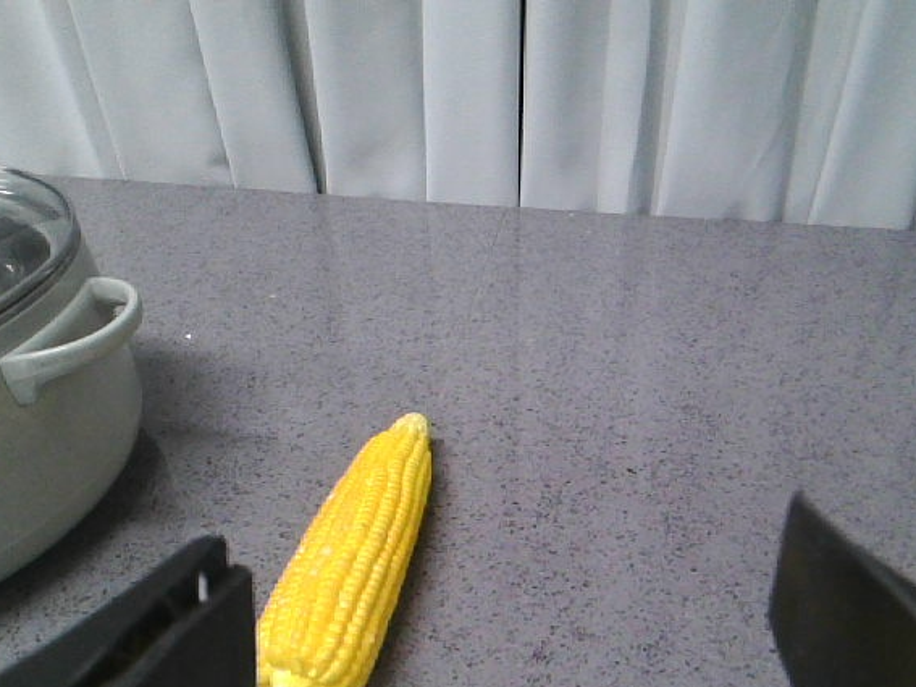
After a 8.2 cm push forward along its pointing axis, is the end effector still shy of the corn? (yes/no)
Yes

Along the direction of approach, how far does the pot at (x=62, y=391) lie ahead of the tips? Use cm. Tell me briefly.
That'd be 23.6 cm.

left or right for the pot
Tell me briefly.
For the pot, it's left.

Left or right of the claw is the corn? Tell me briefly.
From what I can see, left.

What is the up/down distance the TCP must travel in the tool frame to align with the corn? Use cm. Tell me briefly.
About 13.4 cm down.

